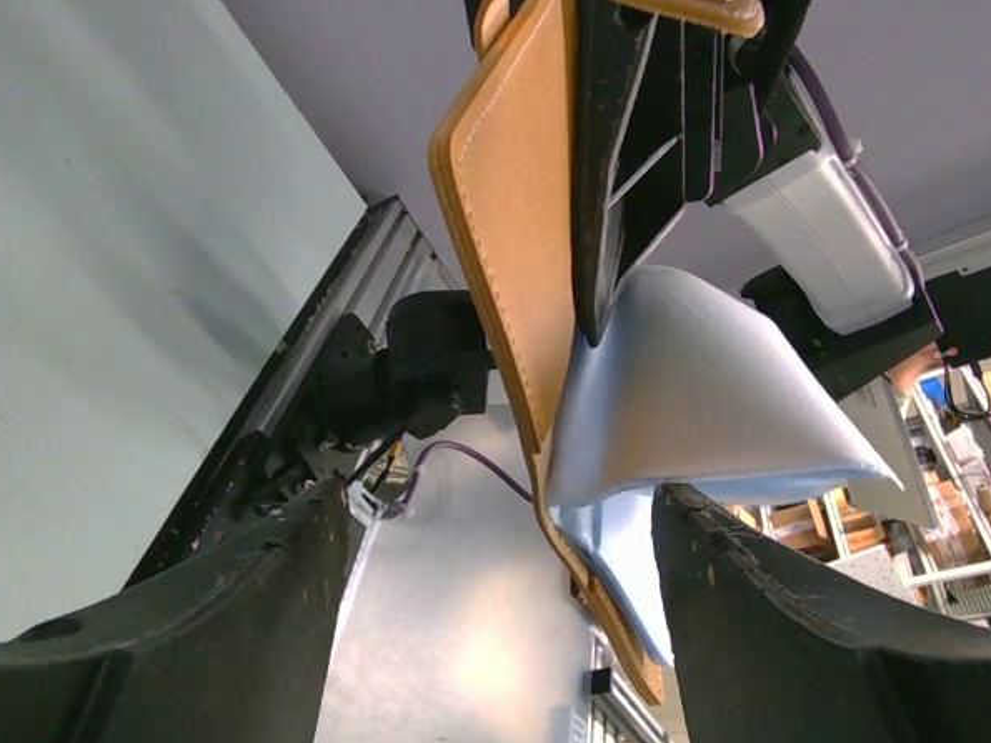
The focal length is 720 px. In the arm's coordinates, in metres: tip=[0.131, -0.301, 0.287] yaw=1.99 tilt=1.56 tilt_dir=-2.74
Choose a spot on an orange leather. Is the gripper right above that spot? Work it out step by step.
Orange leather: at (498, 152)
Spot straight below the gripper: (499, 490)
Error right in the image: about -0.054 m
Error up in the image: about 0.024 m
Image right, in the arm's axes = (cos(yaw), sin(yaw)) = (cos(1.99), sin(1.99)) = (-0.407, 0.913)
Image up, in the arm's axes = (-sin(yaw), cos(yaw)) = (-0.913, -0.407)
Move = error right * image right + error up * image up = -0.054 * (-0.407, 0.913) + 0.024 * (-0.913, -0.407) = (0.000, -0.059) m
New position = tip + move = (0.131, -0.301) + (0.000, -0.059) = (0.131, -0.360) m
Distance to move = sqrt(0.000^2 + (-0.059)^2) = 0.059 m
Lined up (within 0.02 m)? 0.059 >= 0.02, so no
